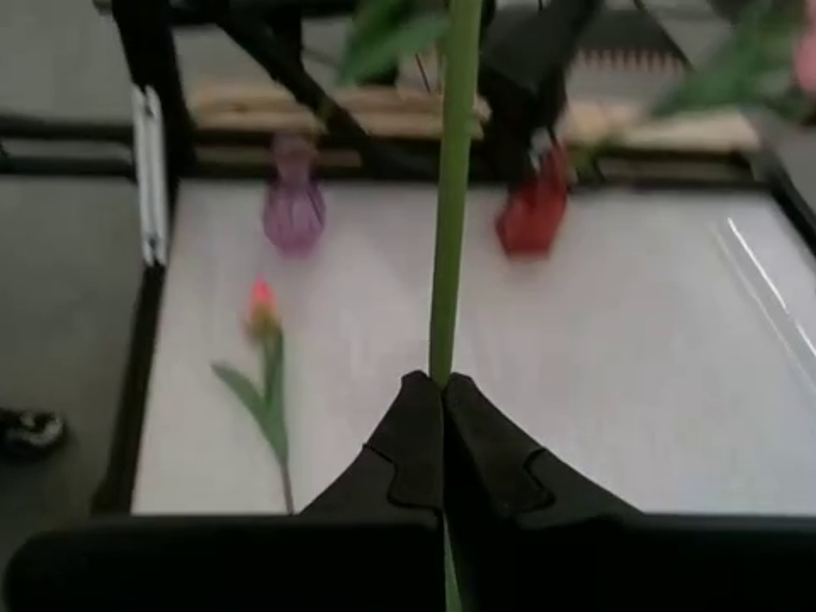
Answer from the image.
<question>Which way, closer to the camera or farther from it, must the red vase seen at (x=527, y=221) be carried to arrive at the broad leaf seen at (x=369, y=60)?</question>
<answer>Closer.</answer>
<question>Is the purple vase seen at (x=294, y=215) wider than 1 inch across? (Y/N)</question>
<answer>Y.</answer>
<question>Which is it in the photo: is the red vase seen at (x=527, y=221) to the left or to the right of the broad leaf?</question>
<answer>Right.</answer>
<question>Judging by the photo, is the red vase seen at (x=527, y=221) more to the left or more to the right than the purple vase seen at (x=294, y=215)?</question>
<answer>Right.</answer>
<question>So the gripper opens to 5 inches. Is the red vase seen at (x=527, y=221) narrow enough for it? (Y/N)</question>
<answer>Y.</answer>
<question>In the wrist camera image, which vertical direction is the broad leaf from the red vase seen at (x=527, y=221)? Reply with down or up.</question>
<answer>Up.</answer>
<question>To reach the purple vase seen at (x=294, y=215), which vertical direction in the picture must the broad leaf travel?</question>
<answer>Down.</answer>
